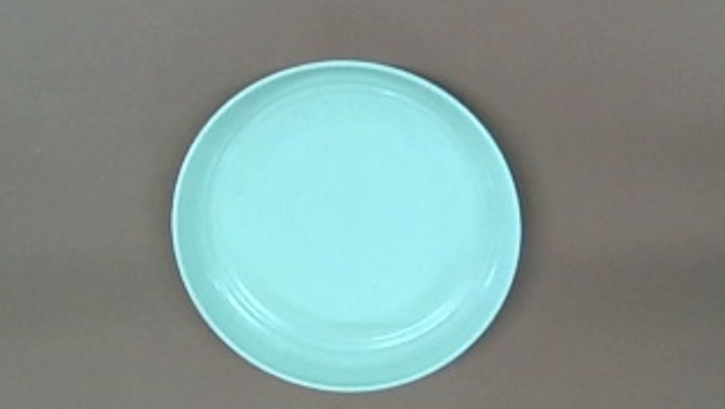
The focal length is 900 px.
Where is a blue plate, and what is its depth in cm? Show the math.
Pixel: (342, 199)
Endpoints: (174, 226), (520, 226)
Size in the image = 520 − 174 = 346 px
Physical size ≈ 19.9 cm
Distance from the camera = focal length × physical size / size in the image = 900 × 19.9 / 346 = 51.8 cm
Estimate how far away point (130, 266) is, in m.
0.544
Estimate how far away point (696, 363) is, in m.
0.551
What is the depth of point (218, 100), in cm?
51.7
